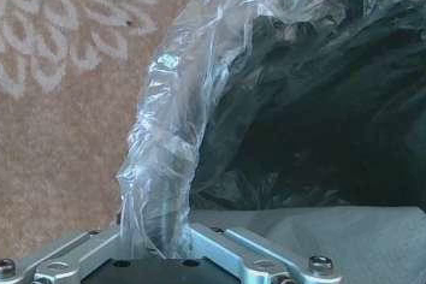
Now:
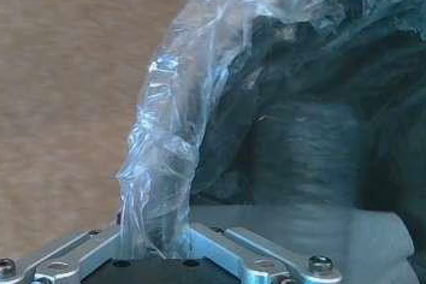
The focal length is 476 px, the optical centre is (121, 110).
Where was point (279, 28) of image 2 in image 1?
moved
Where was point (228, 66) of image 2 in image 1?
moved
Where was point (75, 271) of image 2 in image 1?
moved
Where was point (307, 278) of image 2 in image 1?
moved
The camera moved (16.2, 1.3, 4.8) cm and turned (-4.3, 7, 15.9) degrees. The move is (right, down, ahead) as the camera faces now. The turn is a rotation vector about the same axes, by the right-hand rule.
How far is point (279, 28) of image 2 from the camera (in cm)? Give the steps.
Same point in image 1: it moved, so can't triangulate
Depth by eye ≈ 18.0 cm
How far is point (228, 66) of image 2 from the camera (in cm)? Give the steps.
Same point in image 1: it moved, so can't triangulate
Depth by eye ≈ 17.0 cm
